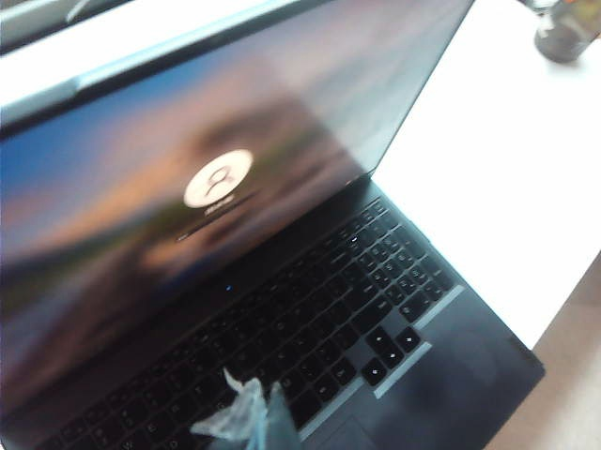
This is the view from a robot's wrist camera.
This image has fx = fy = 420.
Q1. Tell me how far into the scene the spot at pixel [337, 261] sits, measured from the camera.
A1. Maybe 382mm.

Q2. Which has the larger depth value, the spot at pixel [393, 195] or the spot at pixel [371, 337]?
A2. I think the spot at pixel [393, 195].

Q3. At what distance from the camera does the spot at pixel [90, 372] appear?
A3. About 309mm.

